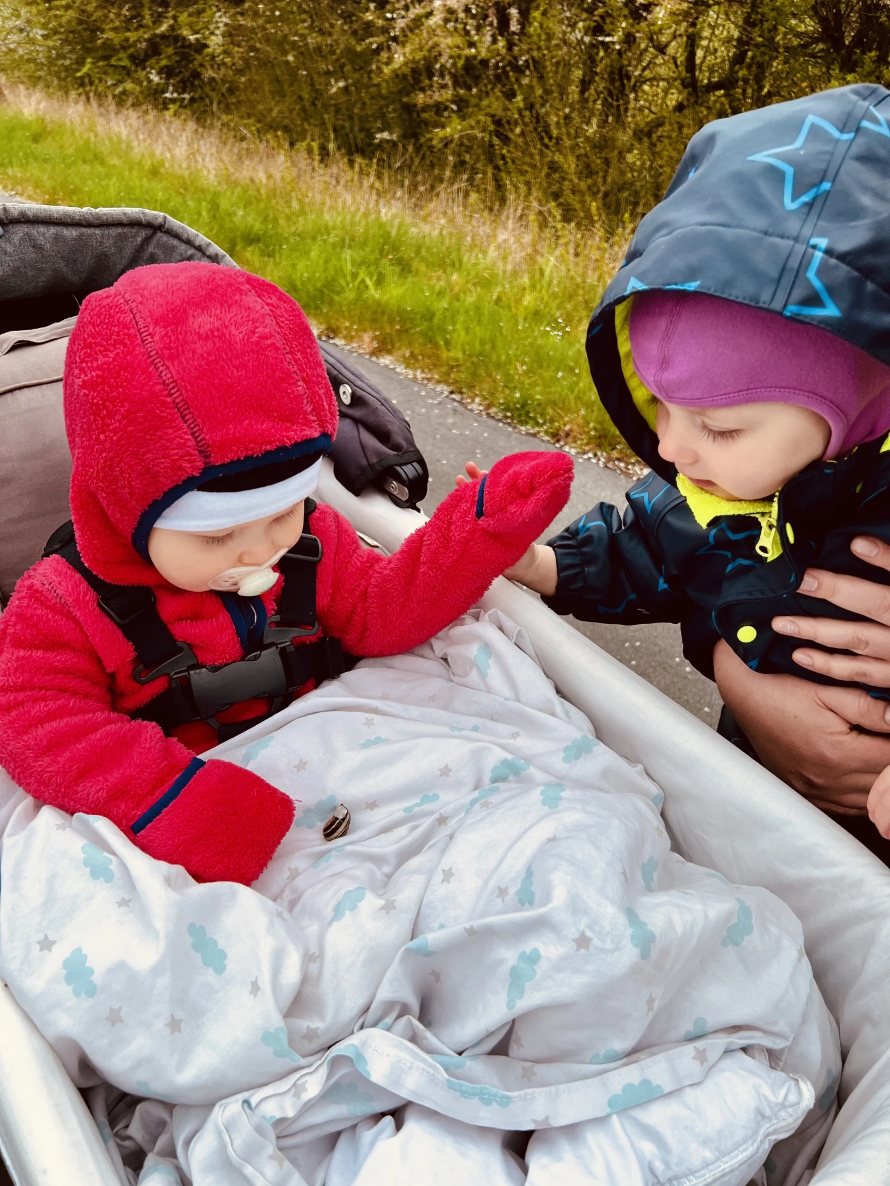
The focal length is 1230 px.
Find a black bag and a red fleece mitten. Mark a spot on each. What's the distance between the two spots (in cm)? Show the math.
Black bag: pixel (372, 438), depth ≈ 104.6 cm
Red fleece mitten: pixel (221, 824), depth ≈ 76.8 cm
Offset across the image ≈ 28.7 cm
Depth offset = 104.6 − 76.8 = 27.8 cm
Total distance = √(offset across the image² + depth offset²) = √(28.7² + 27.8²) = 40.0 cm
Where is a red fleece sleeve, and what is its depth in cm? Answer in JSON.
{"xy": [442, 556], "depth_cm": 90.7}
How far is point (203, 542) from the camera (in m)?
0.763
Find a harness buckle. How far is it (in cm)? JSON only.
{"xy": [238, 682], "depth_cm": 85.4}
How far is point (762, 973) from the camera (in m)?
0.710
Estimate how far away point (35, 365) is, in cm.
99.0
